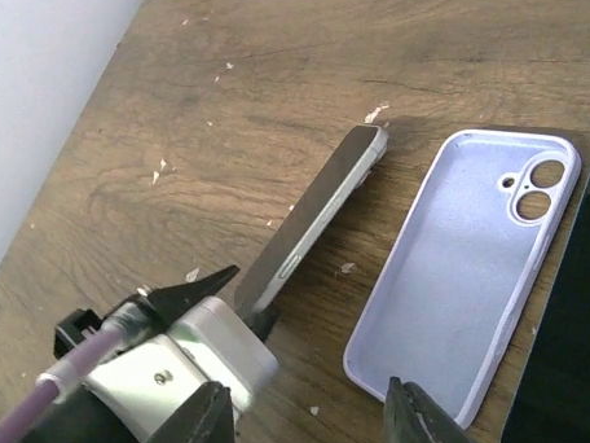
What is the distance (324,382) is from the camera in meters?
0.288

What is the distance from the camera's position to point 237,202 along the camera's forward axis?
41.9cm

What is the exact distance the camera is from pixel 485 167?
27.2 centimetres

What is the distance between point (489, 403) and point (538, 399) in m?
0.025

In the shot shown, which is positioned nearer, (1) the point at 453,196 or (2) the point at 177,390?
(2) the point at 177,390

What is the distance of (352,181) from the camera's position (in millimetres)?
296

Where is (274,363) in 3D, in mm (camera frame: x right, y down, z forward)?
(-8, 56, 198)

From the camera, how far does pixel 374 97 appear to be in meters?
0.359

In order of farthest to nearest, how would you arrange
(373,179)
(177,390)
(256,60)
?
(256,60), (373,179), (177,390)

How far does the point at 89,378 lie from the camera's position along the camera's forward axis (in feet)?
0.684

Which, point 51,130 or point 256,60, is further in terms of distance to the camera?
point 51,130

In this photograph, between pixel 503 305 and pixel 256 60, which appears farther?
pixel 256 60

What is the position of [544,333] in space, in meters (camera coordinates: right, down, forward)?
(0.107, 0.048, 0.213)

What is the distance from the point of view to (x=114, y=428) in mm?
213

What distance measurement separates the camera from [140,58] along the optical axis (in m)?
0.727

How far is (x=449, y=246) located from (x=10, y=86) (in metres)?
0.782

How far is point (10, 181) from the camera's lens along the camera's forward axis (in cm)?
82.4

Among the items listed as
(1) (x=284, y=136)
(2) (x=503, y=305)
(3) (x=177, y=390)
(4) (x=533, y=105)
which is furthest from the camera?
(1) (x=284, y=136)

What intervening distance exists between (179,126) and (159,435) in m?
0.511

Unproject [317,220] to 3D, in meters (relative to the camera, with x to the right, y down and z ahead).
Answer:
(0.013, 0.000, 0.293)

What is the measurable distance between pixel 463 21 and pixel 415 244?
0.520 ft

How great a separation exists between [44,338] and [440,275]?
0.478 metres

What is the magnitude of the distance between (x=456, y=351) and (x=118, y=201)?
0.448 metres
